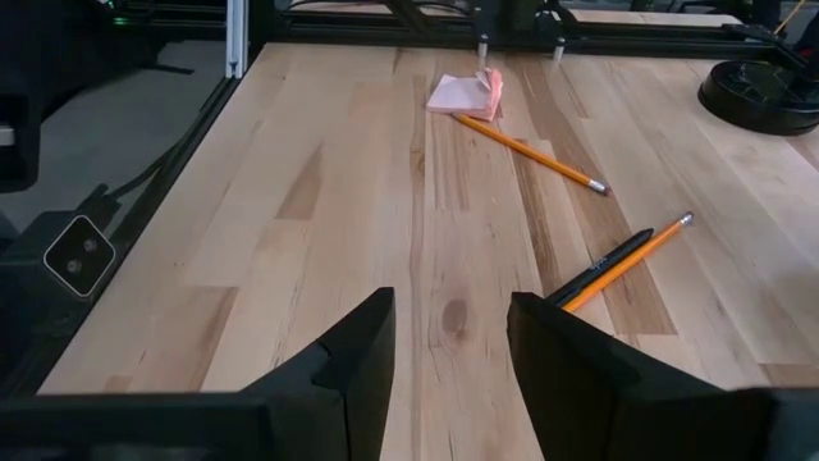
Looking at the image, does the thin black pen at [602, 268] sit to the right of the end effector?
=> yes
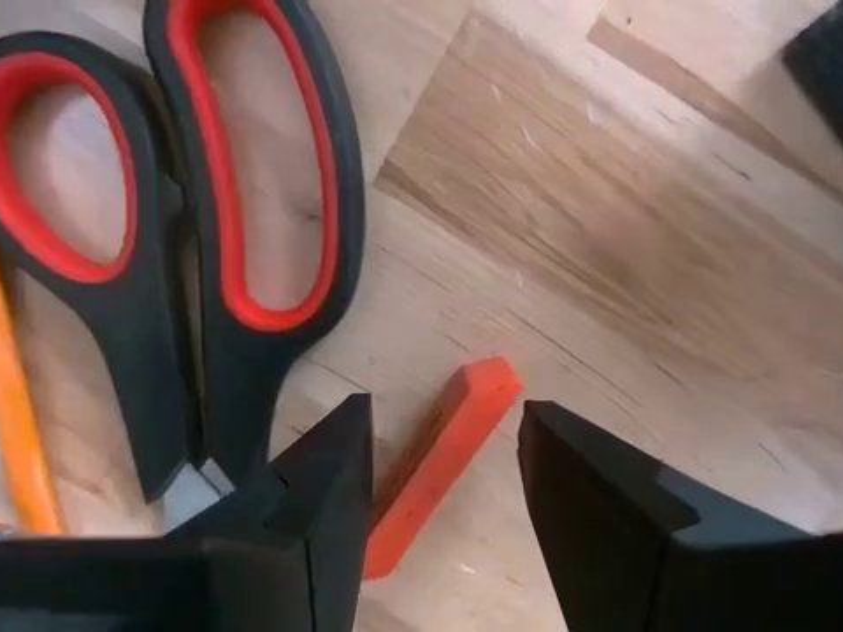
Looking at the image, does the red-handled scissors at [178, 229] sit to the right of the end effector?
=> no
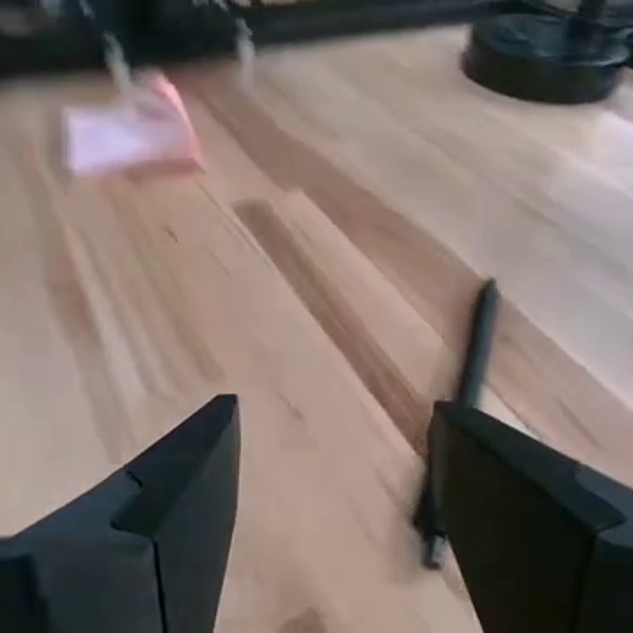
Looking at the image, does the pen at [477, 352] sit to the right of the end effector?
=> yes
